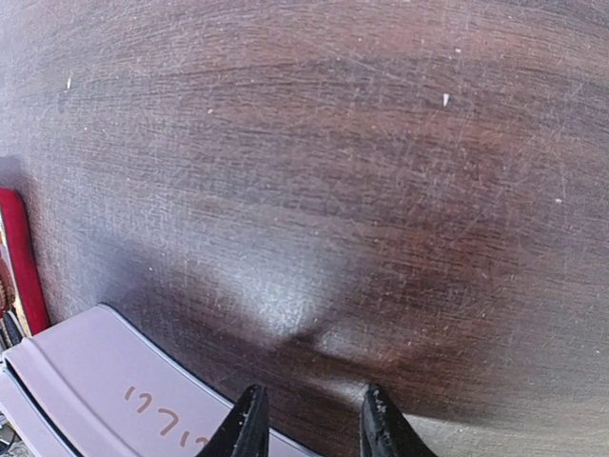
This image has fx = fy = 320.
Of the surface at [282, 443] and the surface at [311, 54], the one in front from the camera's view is the surface at [311, 54].
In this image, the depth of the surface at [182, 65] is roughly nine centimetres.
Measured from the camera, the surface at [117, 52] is ten centimetres away.
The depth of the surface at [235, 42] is eight centimetres.
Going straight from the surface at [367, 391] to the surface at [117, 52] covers fifteen centimetres.
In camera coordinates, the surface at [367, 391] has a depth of nine centimetres.
